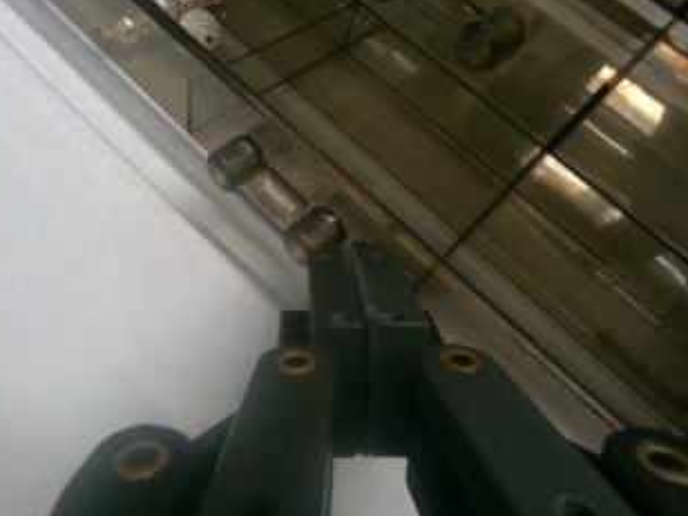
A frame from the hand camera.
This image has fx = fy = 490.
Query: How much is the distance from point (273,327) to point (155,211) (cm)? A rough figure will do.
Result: approximately 4 cm
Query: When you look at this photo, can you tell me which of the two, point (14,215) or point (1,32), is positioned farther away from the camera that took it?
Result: point (1,32)
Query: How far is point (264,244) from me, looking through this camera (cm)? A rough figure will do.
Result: approximately 12 cm
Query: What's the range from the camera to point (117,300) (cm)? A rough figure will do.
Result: approximately 10 cm
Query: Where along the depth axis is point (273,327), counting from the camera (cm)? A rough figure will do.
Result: approximately 11 cm
